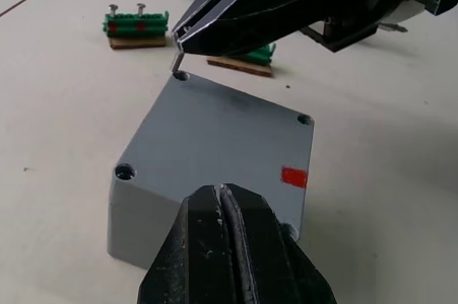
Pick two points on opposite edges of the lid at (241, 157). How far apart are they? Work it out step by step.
Actual size ≈ 7.1 cm
Edges: (142, 123), (307, 180)
Apparent size = √((307 - 142)² + (180 - 123)²) = 175 px
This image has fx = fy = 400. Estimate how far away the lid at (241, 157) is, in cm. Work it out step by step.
Depth = focal length × actual size / apparent size = 400 × 7.1 / 175 = 16.2 cm
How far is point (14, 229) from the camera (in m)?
0.184
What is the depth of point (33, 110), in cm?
23.5
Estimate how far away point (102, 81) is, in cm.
26.4
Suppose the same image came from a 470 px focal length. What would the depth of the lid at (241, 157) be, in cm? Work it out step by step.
Depth = focal length × actual size / apparent size = 470 × 7.1 / 175 = 19.1 cm
